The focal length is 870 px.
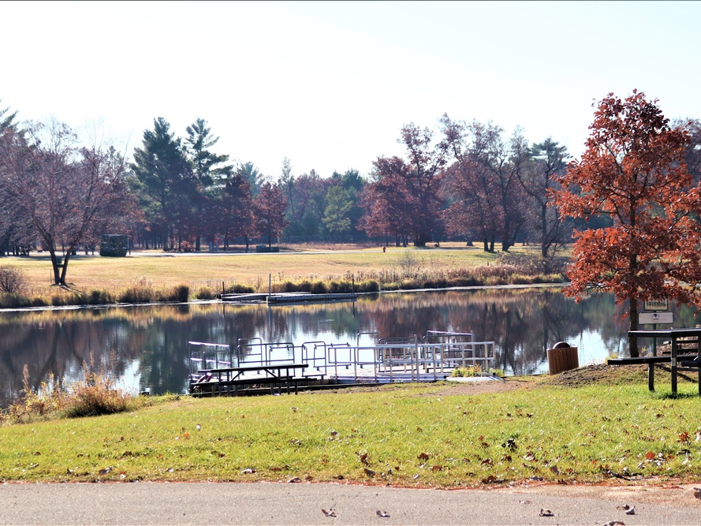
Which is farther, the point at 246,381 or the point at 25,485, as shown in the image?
the point at 246,381

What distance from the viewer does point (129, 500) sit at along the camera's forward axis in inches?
343

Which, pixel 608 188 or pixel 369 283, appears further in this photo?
pixel 369 283

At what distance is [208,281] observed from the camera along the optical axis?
2465 inches

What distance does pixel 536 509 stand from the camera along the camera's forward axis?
783cm

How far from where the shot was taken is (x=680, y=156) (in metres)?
19.2

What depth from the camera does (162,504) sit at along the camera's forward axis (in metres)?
8.53

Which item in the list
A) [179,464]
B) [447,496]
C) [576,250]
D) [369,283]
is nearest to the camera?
[447,496]

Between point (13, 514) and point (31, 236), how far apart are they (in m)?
62.4

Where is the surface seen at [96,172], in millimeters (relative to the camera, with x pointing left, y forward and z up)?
(17748, 61513, 6339)

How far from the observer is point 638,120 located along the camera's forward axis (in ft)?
63.2

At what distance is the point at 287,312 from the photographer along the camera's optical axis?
1916 inches

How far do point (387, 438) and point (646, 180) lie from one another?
11.4m

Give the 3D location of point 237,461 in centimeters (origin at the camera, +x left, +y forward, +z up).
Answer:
(131, 1016, -230)

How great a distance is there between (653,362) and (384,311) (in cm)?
3430

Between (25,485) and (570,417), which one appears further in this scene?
(570,417)

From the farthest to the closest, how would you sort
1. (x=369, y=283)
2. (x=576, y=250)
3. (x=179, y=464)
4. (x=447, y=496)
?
(x=369, y=283)
(x=576, y=250)
(x=179, y=464)
(x=447, y=496)

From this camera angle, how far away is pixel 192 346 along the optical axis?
3428 cm

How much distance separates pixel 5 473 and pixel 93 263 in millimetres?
63865

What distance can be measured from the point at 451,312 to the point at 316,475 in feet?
121

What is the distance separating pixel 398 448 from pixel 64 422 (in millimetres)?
6944

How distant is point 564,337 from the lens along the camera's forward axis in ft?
113

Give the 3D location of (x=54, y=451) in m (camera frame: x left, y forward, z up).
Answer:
(3.80, 11.31, -2.42)
